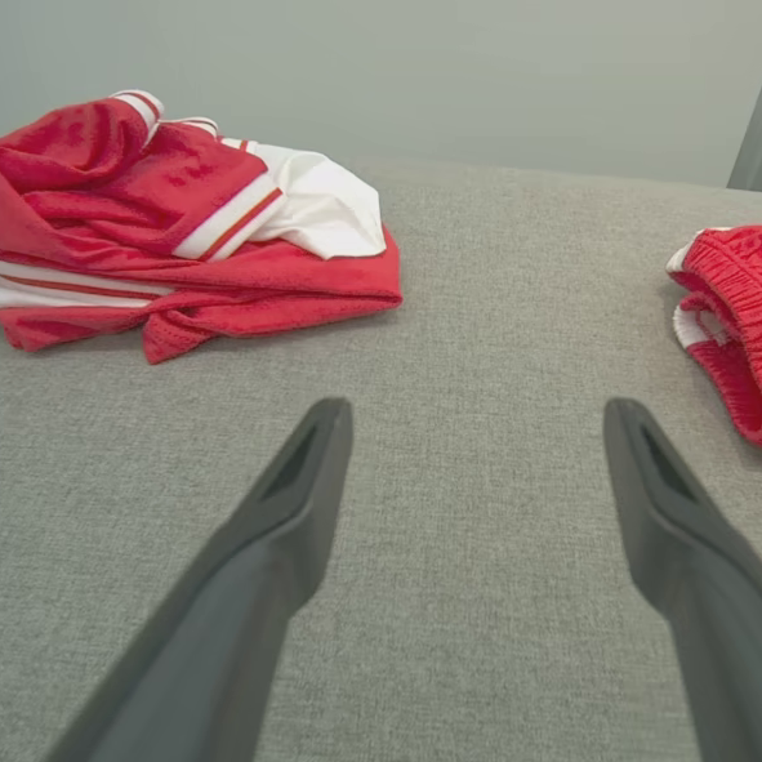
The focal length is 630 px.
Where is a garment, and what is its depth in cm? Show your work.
Position in the image: (128, 221)
Endpoints: (125, 92), (183, 351)
Size in pixels = √((183 − 125)² + (351 − 92)²) = 265 px
True size ≈ 11.9 cm
Distance from the camera = focal length × true size / size in pixels = 630 × 11.9 / 265 = 28.3 cm
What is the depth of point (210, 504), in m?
0.224
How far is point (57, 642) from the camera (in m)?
0.190
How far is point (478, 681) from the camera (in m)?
0.190
